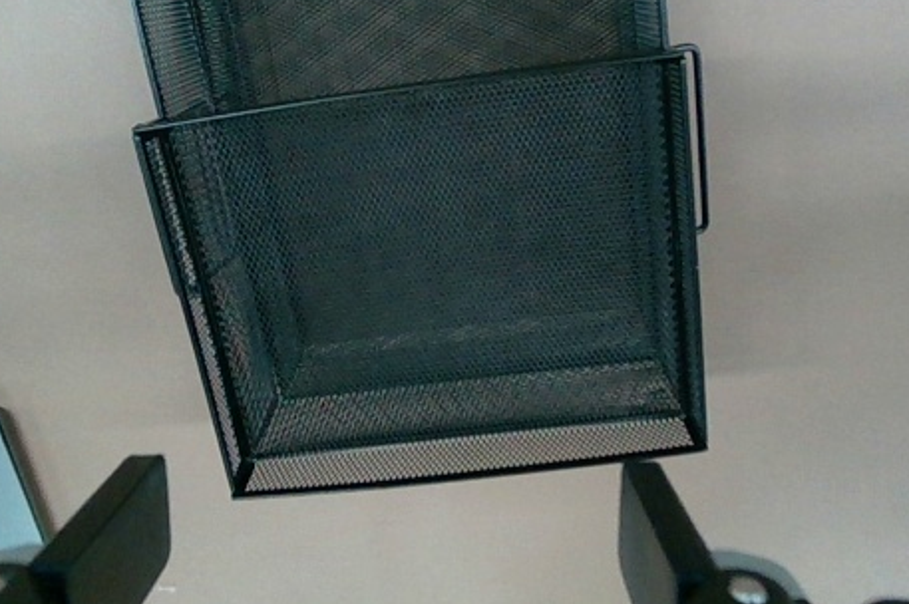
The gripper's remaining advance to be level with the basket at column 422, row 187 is 0.346 meters.
